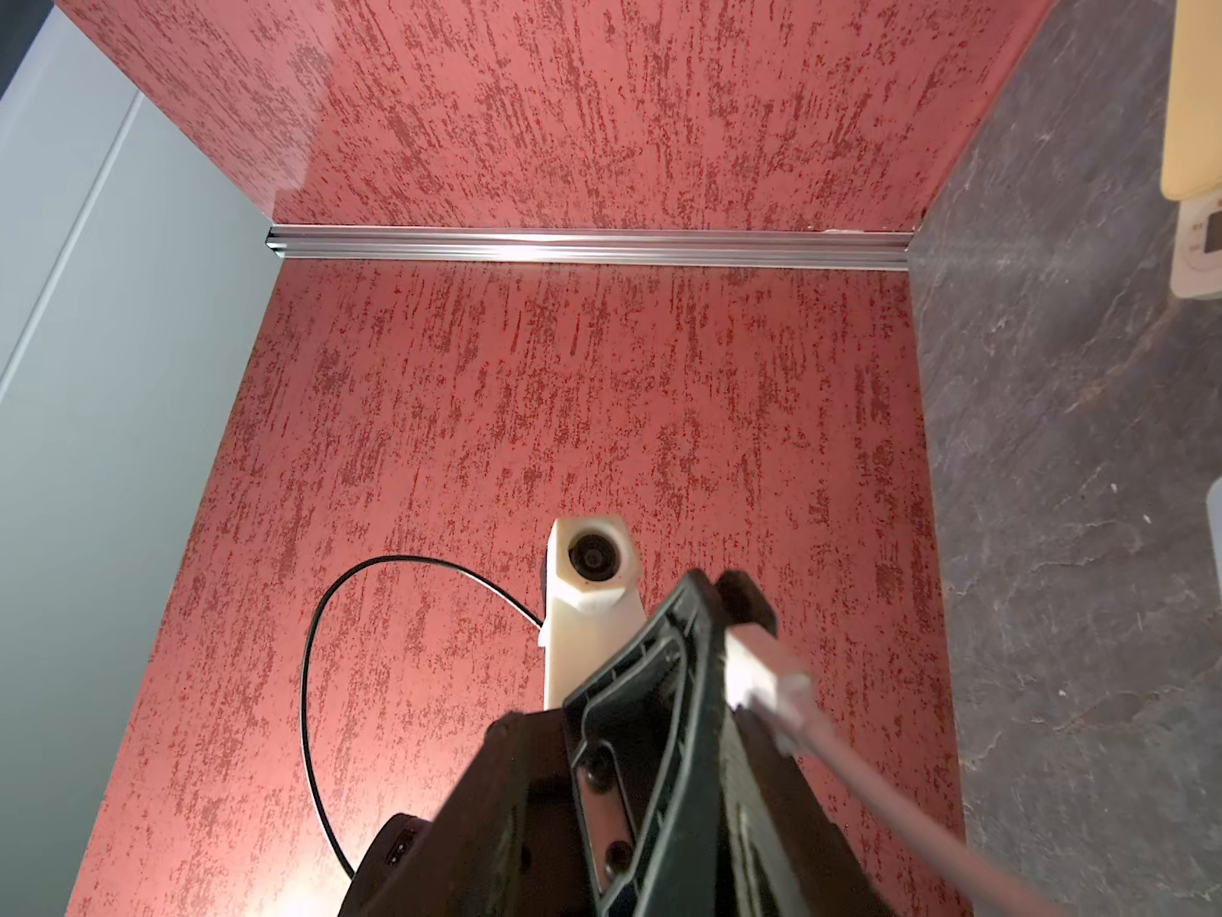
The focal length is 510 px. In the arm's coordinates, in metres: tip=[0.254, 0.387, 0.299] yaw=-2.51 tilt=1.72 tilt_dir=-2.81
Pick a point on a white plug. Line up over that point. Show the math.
White plug: at (761, 667)
Where the gripper would land: right of the picture
Error right in the picture: about 0.002 m
Error up in the picture: about -0.015 m
Picture right, in the arm's axes = (cos(yaw), sin(yaw)) = (cos(-2.51), sin(-2.51)) = (-0.807, -0.590)
Picture up, in the arm's axes = (-sin(yaw), cos(yaw)) = (0.590, -0.807)
Move = error right * picture right + error up * picture up = 0.002 * (-0.807, -0.590) + (-0.015) * (0.590, -0.807) = (-0.010, 0.011) m
Goal = tip + move = (0.254, 0.387) + (-0.010, 0.011) = (0.244, 0.398) m
Distance to move = sqrt((-0.010)^2 + 0.011^2) = 0.015 m
Lined up to begin with (within 0.02 m)? 0.015 < 0.02, so yes
